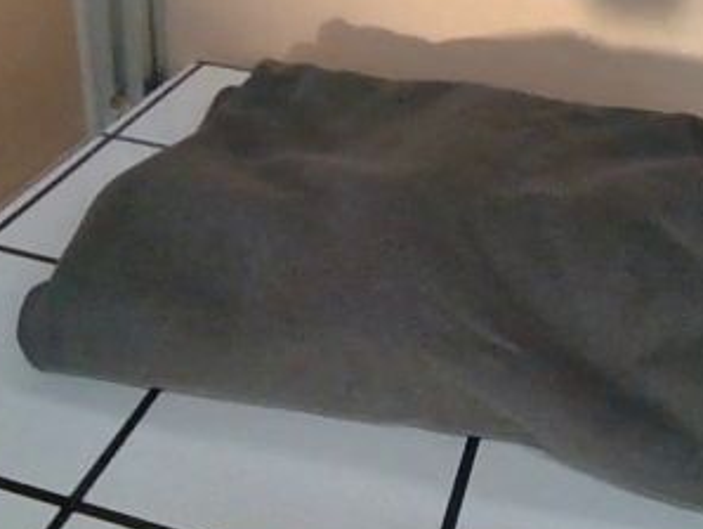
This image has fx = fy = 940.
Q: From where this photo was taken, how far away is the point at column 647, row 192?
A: ~31.2 centimeters
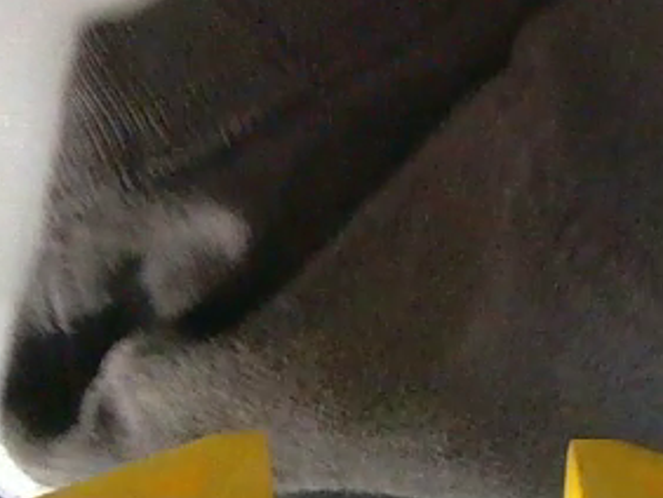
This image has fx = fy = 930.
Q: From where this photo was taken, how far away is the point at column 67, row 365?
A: ~13.6 centimeters
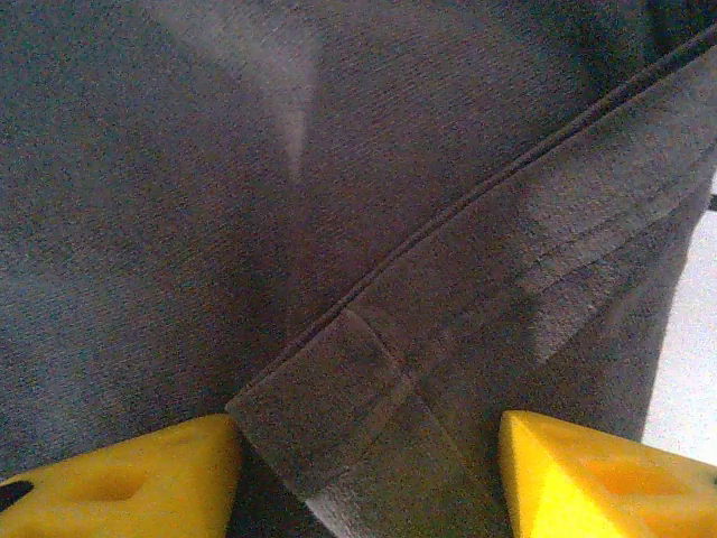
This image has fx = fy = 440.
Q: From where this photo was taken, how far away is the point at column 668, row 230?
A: ~10.0 centimeters
